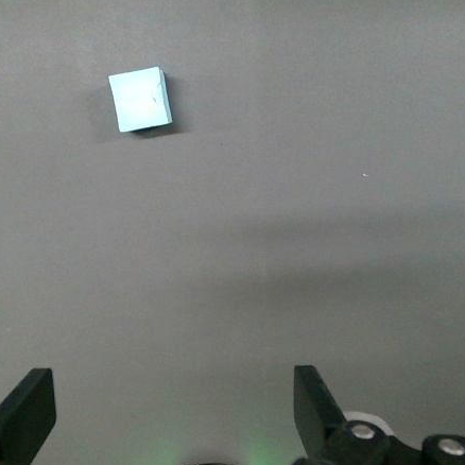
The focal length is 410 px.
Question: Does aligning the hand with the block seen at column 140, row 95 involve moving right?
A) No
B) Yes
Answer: A) No

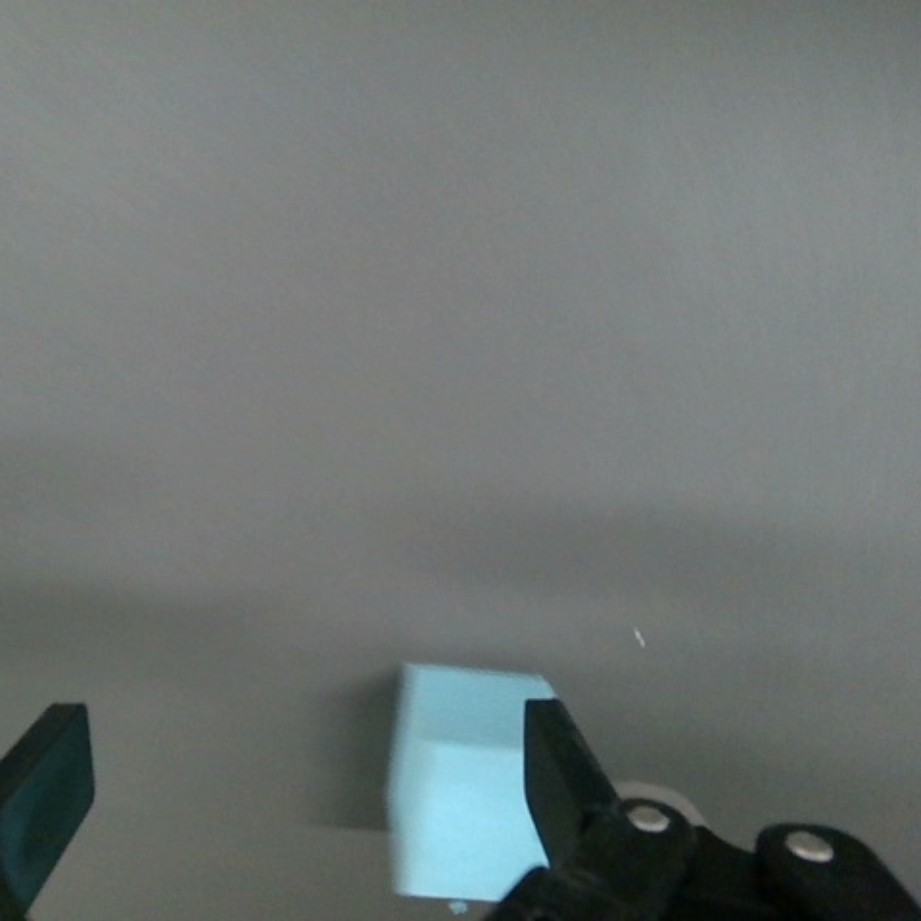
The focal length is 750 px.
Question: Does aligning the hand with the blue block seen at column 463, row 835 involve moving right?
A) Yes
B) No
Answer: A) Yes

